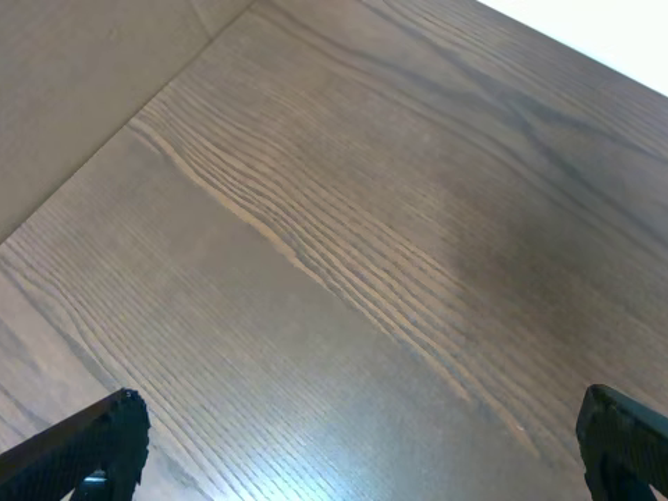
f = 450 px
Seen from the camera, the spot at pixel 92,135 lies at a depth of 19.1 inches.
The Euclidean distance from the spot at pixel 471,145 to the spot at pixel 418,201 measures 3.1 inches.
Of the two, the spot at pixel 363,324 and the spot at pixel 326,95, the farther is the spot at pixel 326,95.
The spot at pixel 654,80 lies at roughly 16.8 inches from the camera.
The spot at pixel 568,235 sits 15.5 inches from the camera.
